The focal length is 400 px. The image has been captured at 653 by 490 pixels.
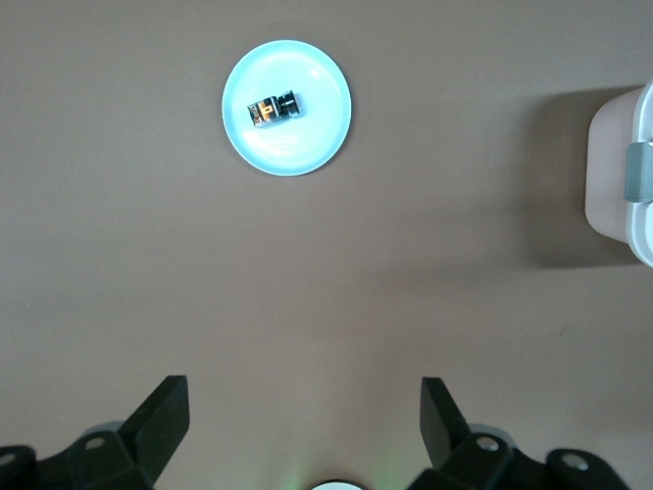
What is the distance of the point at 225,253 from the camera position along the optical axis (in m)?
0.626

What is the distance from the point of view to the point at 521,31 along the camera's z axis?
543 mm

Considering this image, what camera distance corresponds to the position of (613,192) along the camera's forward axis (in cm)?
49.5

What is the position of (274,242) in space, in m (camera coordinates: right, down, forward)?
(-0.085, -0.011, 0.619)

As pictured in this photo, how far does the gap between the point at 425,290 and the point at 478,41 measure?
1.205ft

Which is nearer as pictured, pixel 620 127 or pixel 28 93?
pixel 620 127

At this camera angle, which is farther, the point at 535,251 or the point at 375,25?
the point at 535,251

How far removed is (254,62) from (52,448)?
2.487 ft

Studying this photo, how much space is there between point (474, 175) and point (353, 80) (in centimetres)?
22.5

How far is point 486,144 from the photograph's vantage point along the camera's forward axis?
0.575 metres

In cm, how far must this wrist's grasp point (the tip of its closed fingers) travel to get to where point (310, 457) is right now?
60.9

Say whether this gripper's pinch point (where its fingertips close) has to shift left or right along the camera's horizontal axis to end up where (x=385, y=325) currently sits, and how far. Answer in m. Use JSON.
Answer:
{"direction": "right", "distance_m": 0.099}

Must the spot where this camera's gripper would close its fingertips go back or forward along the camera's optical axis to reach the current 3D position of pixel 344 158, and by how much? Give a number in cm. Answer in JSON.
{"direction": "forward", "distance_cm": 42.5}

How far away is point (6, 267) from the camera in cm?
64.9

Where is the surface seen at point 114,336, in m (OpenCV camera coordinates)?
(-0.363, 0.147, 0.663)

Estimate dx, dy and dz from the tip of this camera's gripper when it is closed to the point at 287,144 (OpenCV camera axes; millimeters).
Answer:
(-52, -217, 420)

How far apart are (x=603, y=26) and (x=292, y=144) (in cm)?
45.8

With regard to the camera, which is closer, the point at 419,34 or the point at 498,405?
the point at 419,34

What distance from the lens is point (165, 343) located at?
661mm

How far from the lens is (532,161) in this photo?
0.577 metres

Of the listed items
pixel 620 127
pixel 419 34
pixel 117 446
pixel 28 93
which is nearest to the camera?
pixel 117 446

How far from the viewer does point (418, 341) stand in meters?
0.639

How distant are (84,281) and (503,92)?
2.342ft

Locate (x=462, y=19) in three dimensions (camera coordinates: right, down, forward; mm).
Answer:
(184, -318, 544)

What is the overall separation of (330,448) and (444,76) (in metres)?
0.628

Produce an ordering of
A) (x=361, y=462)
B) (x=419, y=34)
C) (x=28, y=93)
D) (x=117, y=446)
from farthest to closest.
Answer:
(x=361, y=462)
(x=28, y=93)
(x=419, y=34)
(x=117, y=446)

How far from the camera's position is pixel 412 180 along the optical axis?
23.23 inches
